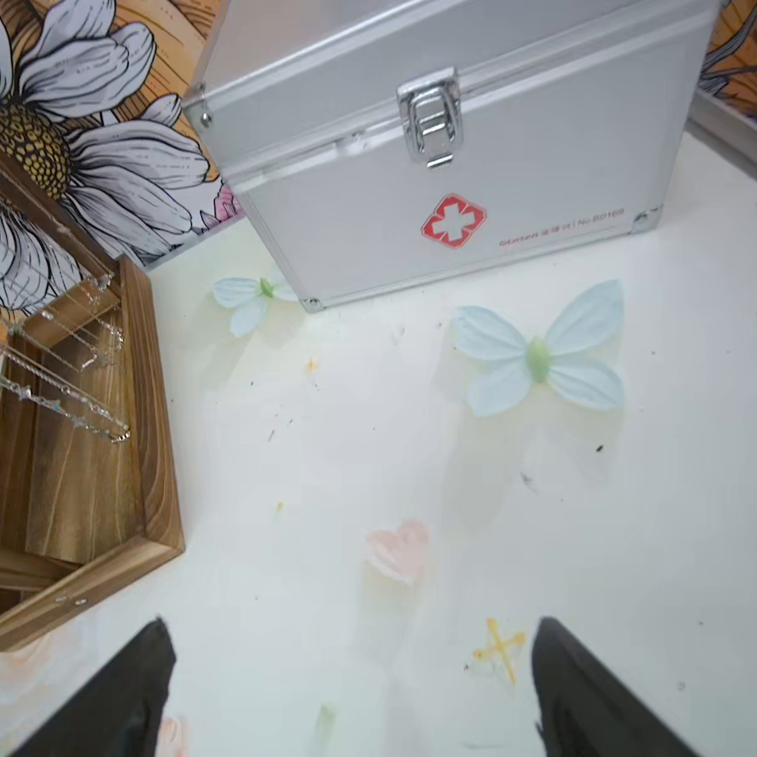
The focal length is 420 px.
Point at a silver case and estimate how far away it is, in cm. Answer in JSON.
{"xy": [578, 77], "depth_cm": 20.5}
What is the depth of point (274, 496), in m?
0.288
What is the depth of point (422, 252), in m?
0.298
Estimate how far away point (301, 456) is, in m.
0.295
